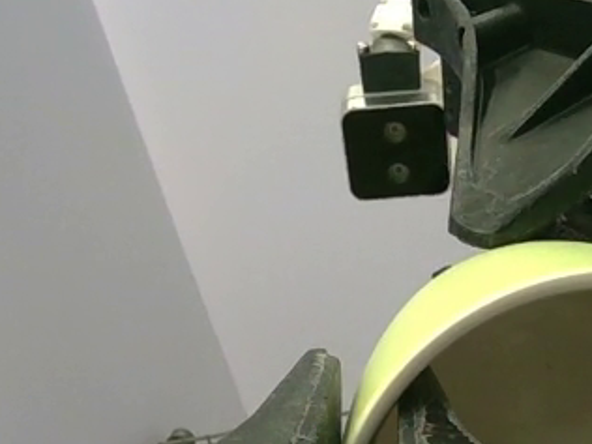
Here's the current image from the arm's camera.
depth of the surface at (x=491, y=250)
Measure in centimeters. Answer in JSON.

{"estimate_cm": 16.6}

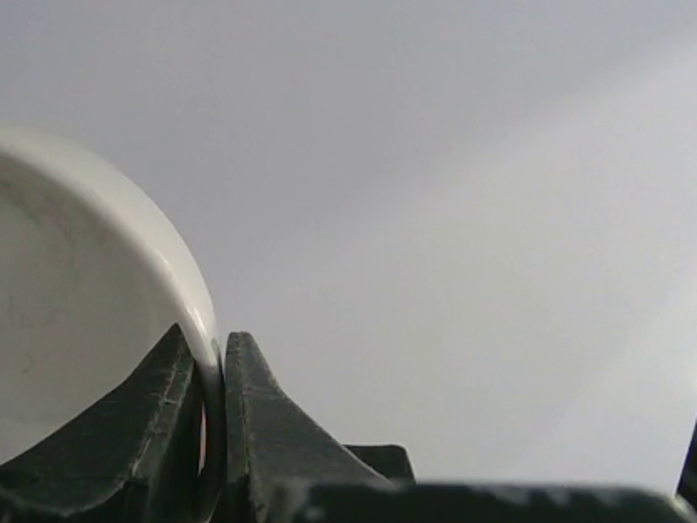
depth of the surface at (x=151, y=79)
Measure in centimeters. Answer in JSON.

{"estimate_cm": 63.6}

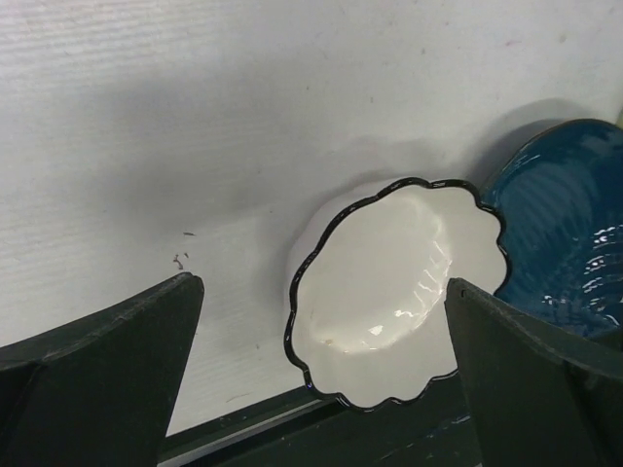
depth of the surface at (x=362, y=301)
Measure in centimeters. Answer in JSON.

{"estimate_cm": 27.1}

